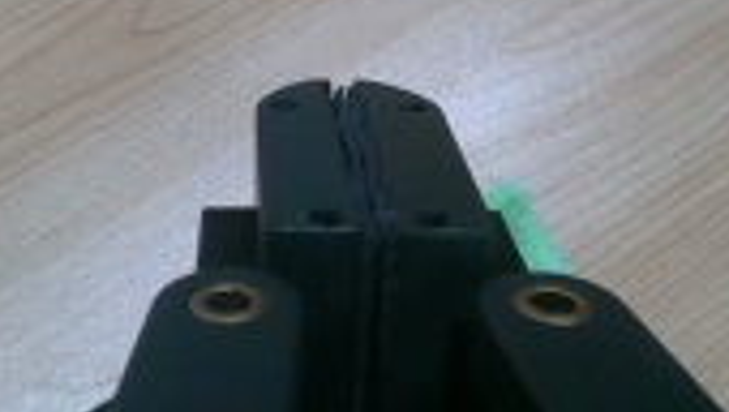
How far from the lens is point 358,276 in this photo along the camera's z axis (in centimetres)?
9.1

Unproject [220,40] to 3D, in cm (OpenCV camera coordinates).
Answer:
(-3.0, -3.5, 19.2)

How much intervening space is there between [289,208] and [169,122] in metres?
0.096

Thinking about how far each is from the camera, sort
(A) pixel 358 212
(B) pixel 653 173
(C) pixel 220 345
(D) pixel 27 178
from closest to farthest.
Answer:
(C) pixel 220 345 → (A) pixel 358 212 → (D) pixel 27 178 → (B) pixel 653 173

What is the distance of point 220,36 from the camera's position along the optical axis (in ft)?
0.630

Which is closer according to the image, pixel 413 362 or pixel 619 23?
pixel 413 362

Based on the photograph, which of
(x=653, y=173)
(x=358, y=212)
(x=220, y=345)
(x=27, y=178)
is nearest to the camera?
(x=220, y=345)

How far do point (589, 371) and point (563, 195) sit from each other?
0.123 m

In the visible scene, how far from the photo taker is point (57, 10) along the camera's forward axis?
18.7 cm

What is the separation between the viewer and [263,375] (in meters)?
0.070

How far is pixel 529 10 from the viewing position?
208 millimetres

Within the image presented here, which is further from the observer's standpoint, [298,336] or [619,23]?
[619,23]

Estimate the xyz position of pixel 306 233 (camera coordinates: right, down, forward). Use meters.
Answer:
(-0.006, 0.003, 0.090)

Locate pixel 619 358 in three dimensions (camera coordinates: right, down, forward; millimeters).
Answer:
(19, 12, 74)

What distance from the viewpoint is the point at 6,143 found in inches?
6.89

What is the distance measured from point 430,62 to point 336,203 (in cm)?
10.9

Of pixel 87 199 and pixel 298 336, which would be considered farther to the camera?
pixel 87 199

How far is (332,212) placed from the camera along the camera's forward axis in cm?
9.4

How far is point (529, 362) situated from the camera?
73 millimetres

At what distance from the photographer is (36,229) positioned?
0.557 ft

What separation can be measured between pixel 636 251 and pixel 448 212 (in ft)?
0.350

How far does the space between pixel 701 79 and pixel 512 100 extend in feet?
0.144

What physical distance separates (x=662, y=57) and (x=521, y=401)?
0.157 metres
